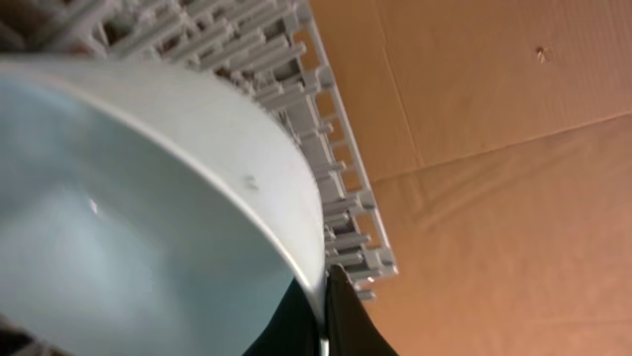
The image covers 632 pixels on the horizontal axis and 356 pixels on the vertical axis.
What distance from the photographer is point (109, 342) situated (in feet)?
0.440

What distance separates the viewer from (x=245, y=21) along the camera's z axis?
1.403ft

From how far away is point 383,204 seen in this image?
564 mm

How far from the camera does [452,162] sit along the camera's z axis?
0.508 m

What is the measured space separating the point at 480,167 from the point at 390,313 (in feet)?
1.024

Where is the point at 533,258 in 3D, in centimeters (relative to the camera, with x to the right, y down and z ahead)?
(34.1, 12.7, 49.1)

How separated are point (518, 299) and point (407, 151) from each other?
0.296m

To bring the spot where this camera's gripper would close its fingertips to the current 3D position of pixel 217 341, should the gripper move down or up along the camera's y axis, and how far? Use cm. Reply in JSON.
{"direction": "down", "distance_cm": 3.7}

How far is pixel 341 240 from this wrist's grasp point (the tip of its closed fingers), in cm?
40.9

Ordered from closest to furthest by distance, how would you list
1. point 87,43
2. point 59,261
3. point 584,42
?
point 59,261, point 87,43, point 584,42

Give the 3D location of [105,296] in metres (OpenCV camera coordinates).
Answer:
(-0.089, 0.051, 0.137)

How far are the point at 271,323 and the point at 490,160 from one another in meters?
0.509

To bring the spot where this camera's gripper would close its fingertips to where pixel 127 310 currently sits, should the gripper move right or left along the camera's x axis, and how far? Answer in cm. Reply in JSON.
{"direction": "left", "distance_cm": 8.1}

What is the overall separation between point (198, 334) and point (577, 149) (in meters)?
0.528

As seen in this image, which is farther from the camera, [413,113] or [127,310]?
[413,113]

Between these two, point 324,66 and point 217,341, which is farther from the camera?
point 324,66

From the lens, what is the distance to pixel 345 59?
1.753 feet

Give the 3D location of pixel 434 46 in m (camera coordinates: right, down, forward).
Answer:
(0.183, -0.196, 0.483)

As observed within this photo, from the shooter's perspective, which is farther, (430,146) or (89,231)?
(430,146)

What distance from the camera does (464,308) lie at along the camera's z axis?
546 millimetres

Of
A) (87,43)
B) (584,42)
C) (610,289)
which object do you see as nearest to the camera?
(87,43)

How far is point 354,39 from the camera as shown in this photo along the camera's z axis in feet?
1.714

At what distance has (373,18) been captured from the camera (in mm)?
505

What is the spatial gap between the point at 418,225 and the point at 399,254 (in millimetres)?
64

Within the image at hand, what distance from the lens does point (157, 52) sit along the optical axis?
0.290m

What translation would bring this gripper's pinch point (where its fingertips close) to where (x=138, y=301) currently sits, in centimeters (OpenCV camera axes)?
(-7.7, 2.1, 4.7)

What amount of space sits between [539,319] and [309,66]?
0.537 m
